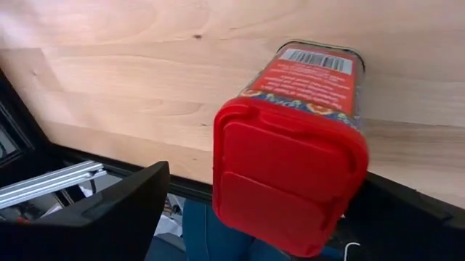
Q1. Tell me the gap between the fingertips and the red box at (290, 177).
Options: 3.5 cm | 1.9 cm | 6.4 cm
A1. 3.5 cm

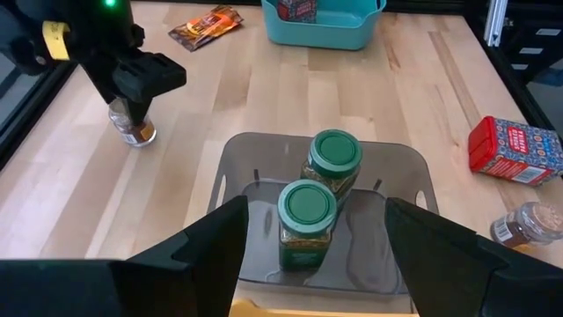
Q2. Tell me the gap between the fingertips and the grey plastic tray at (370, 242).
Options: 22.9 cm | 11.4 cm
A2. 22.9 cm

